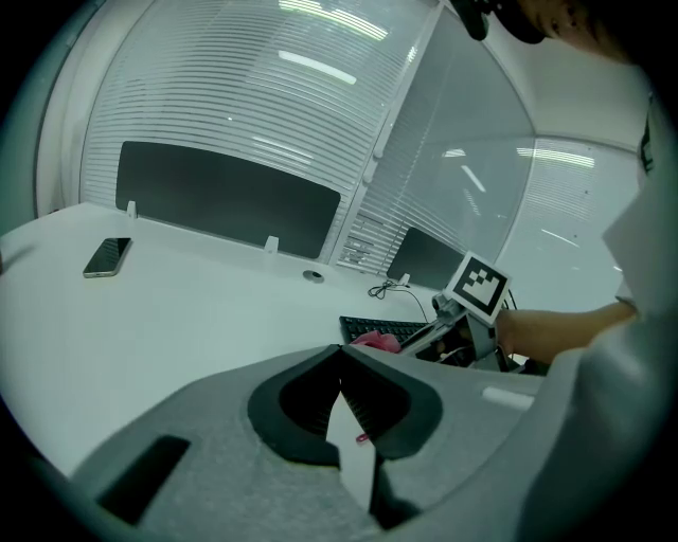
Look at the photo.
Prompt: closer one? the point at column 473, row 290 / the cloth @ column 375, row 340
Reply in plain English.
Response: That would be the point at column 473, row 290.

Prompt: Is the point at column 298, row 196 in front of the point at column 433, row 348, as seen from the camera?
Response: Nope

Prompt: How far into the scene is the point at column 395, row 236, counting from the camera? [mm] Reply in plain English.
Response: Around 644 millimetres.

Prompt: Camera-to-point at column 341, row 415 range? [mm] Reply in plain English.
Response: 159 millimetres, roughly.

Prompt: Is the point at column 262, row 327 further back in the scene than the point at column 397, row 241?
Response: Nope

